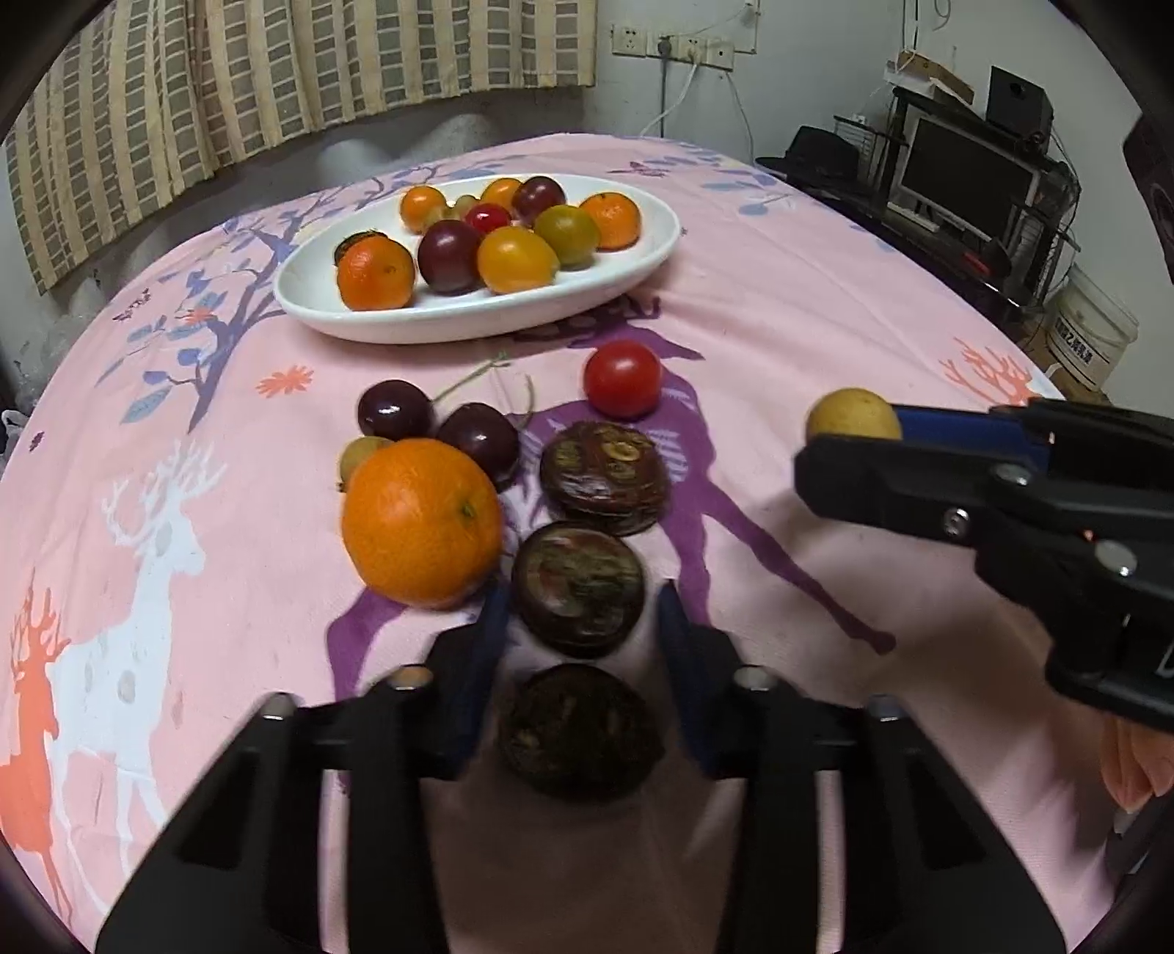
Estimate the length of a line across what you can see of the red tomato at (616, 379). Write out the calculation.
Real size ≈ 3.0 cm
Opposite edges: (583, 375), (662, 385)
Size in the image = √((662 - 583)² + (385 - 375)²) = 80 px
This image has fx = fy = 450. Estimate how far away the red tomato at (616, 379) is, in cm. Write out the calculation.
Distance from the camera = focal length · real size / size in the image = 450 · 3.0 / 80 = 16.9 cm
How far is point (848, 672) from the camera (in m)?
0.11
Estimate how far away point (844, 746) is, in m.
0.06
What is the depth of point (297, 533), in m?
0.14
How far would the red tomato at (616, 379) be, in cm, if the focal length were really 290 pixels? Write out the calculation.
Distance from the camera = focal length · real size / size in the image = 290 · 3.0 / 80 = 10.9 cm
